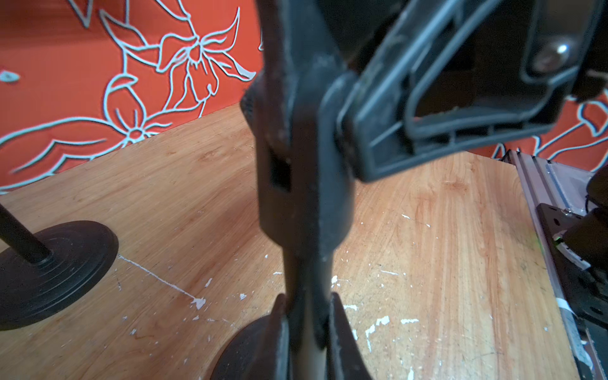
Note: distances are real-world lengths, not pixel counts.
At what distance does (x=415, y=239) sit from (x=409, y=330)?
0.120 meters

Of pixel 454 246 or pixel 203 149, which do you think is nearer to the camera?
pixel 454 246

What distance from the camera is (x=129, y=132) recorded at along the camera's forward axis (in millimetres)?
460

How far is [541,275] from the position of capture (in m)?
0.275

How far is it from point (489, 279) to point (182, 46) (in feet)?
2.303

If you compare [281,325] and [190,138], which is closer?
[281,325]

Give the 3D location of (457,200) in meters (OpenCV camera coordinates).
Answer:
(0.263, 0.028, 0.374)

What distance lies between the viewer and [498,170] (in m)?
0.455

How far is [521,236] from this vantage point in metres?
0.322

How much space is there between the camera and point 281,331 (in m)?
0.063

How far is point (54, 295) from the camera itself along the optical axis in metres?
0.209

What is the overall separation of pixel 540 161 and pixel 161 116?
2.945 feet

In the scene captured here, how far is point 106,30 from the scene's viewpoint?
0.379 meters

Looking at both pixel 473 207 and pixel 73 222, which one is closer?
pixel 73 222

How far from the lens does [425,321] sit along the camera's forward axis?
0.741 ft

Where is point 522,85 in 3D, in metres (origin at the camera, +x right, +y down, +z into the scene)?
(0.059, -0.026, 0.059)

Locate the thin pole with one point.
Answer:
(304, 279)

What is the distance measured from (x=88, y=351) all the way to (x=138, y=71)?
46.1cm
